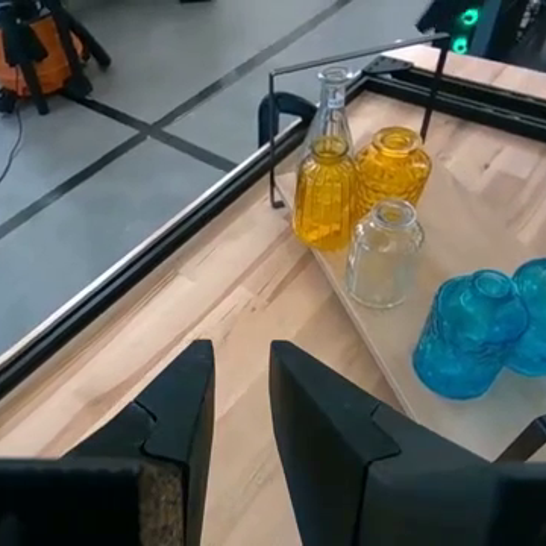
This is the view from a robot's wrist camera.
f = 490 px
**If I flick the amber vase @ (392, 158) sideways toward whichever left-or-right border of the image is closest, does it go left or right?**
right

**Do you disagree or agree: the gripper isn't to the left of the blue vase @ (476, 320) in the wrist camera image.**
disagree

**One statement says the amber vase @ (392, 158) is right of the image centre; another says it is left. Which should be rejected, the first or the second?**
the second

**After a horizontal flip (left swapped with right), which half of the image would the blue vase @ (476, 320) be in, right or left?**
left

